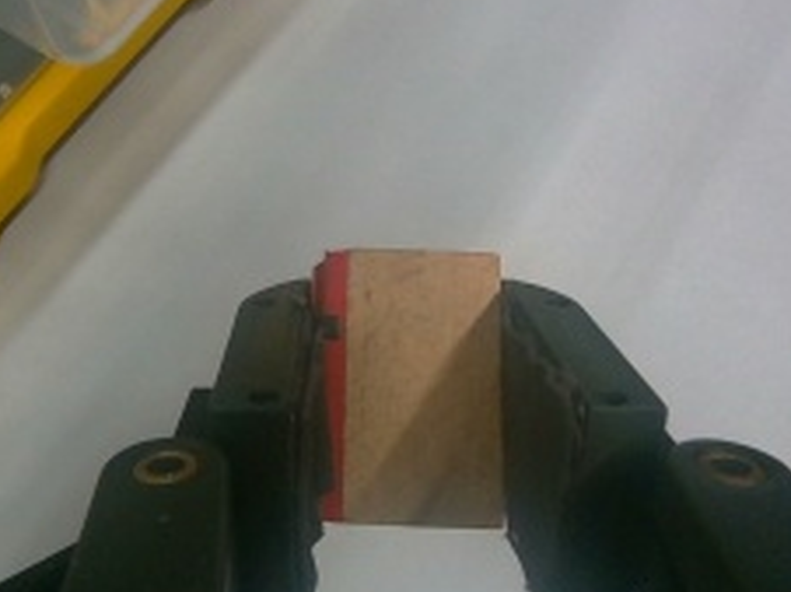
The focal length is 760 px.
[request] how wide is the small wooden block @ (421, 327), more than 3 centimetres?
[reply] nope
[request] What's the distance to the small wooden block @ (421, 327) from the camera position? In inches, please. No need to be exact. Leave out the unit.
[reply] 3
